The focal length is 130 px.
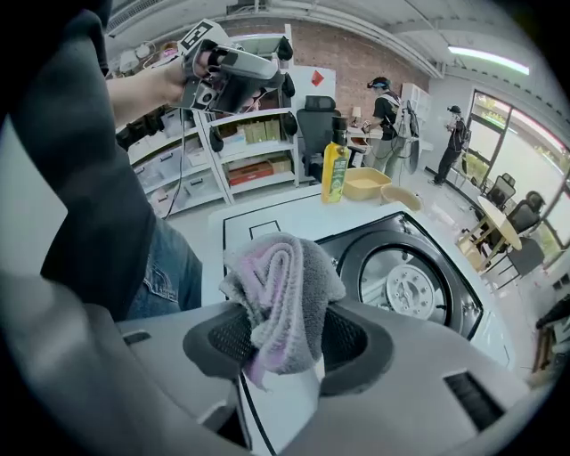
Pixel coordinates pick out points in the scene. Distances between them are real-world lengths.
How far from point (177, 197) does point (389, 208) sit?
2.157 meters

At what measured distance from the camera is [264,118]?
1463 mm

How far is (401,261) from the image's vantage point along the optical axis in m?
0.161

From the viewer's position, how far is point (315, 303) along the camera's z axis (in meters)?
0.077

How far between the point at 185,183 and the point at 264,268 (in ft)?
6.682

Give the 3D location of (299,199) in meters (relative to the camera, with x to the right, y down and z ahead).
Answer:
(0.035, -0.089, 0.385)

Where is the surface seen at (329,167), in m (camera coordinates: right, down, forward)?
(0.099, -0.146, 0.291)

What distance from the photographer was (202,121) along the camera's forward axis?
105.5cm

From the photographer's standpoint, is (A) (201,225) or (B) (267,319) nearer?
(B) (267,319)

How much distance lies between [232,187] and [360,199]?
1.842 metres

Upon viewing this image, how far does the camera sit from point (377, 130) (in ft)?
6.476

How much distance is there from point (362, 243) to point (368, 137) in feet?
8.418

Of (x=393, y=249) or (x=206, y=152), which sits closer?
(x=393, y=249)

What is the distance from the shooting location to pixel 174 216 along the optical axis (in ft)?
5.582

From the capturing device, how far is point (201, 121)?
41.45 inches

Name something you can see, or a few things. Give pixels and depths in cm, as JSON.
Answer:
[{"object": "folded grey-and-pink terry cloth", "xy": [280, 294], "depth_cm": 8.0}]

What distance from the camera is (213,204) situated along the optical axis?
181.1 cm

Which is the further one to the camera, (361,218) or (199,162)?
(199,162)
